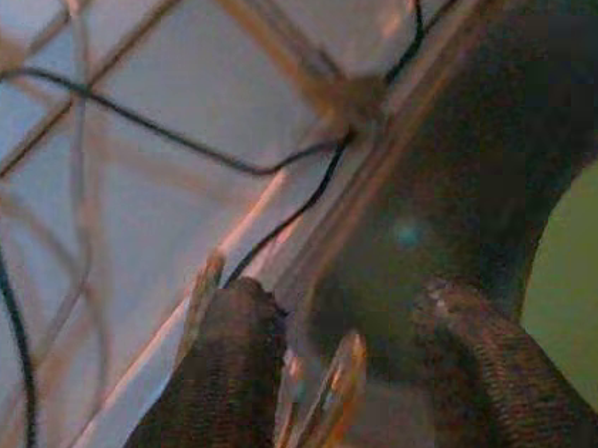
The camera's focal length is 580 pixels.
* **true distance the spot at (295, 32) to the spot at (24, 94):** 21.0 centimeters
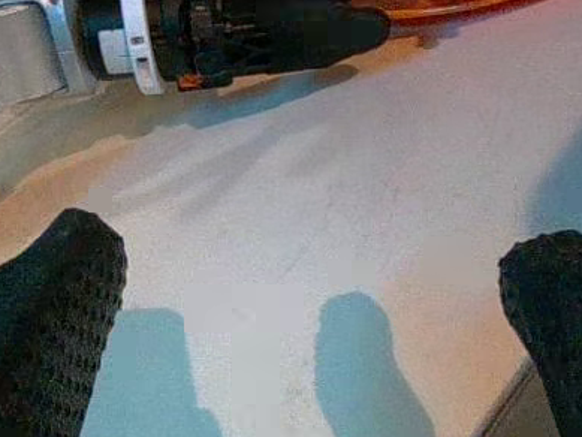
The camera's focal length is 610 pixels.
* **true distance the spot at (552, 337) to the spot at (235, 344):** 12.4 centimeters
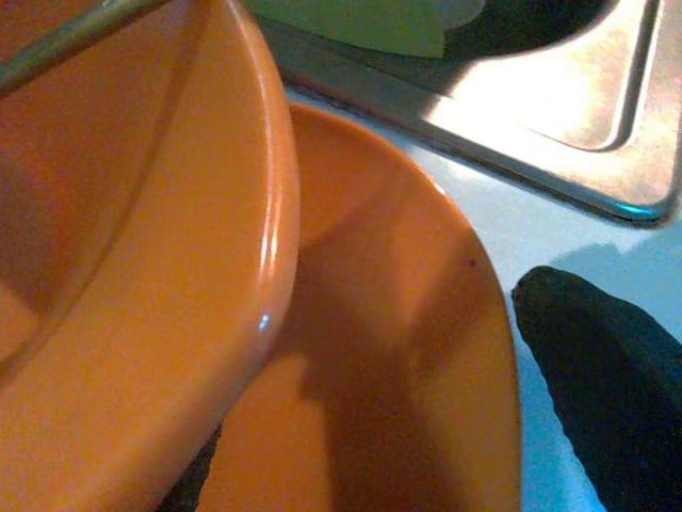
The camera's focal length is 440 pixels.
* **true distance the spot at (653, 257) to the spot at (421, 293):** 8.9 centimeters
